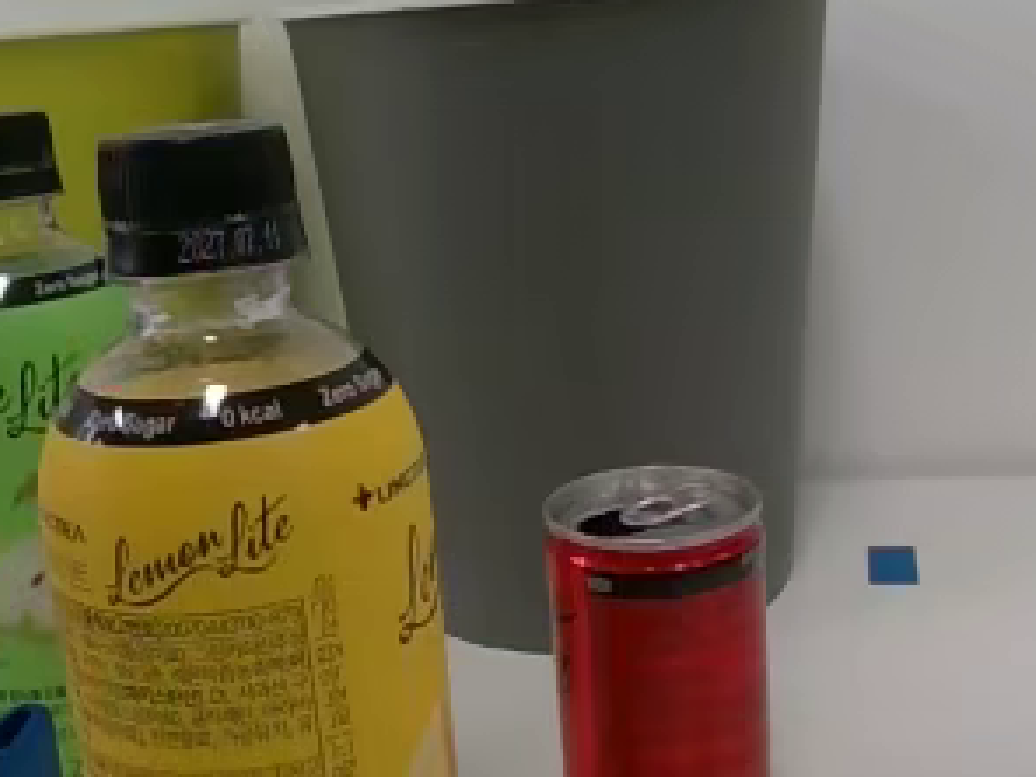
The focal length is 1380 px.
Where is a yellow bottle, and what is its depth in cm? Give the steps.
Pixel: (267, 764)
Edge pixels: (85, 748), (451, 710)
Size in the image = √((451 − 85)² + (748 − 710)²) = 368 px
Real size ≈ 5.9 cm
Depth = focal length × real size / size in the image = 1380 × 5.9 / 368 = 22.1 cm
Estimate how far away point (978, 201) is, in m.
0.61
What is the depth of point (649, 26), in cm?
42.3
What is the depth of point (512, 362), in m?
0.46
